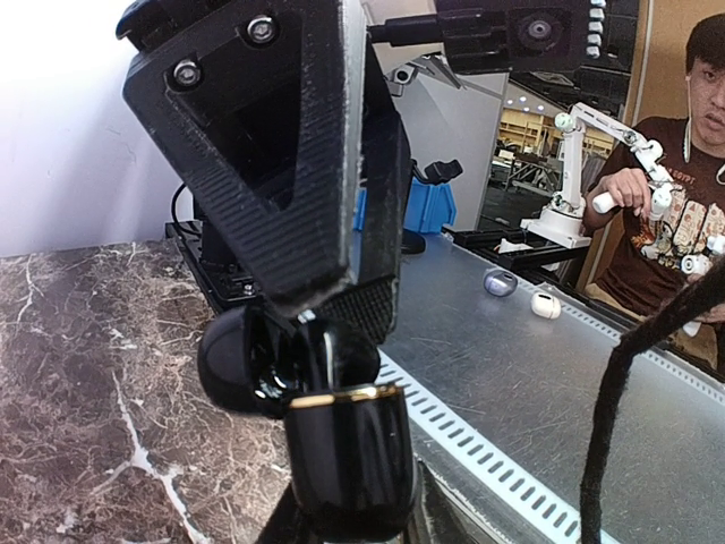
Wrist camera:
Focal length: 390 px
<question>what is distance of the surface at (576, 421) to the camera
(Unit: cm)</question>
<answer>30.6 cm from the camera.</answer>
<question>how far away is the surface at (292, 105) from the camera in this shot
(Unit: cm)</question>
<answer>About 9.6 cm.</answer>
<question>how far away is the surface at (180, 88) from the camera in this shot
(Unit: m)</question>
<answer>I'd say 0.081 m.</answer>
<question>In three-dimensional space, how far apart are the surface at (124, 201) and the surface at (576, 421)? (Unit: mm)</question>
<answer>~692 mm</answer>
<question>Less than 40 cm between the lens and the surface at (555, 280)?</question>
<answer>No.</answer>
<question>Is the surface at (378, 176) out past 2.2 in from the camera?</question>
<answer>Yes.</answer>
